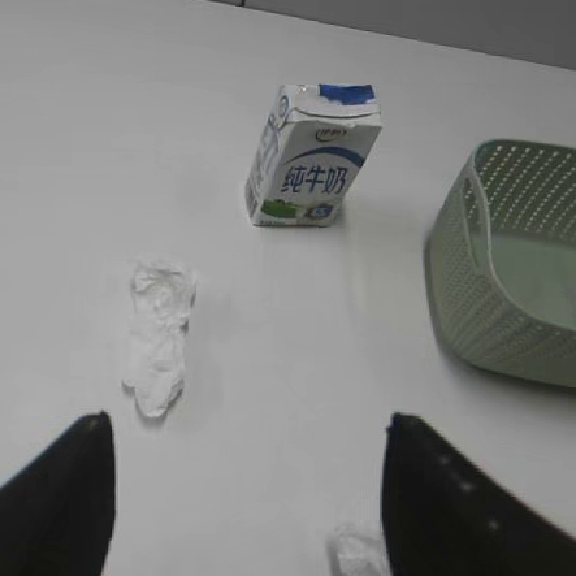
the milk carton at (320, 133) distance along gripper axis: 12.5 inches
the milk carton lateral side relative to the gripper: Right
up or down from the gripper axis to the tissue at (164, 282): Down
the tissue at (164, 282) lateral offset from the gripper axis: Left 1.9 inches
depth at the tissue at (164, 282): 15.9 inches
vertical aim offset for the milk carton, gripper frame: Up 0.8 inches
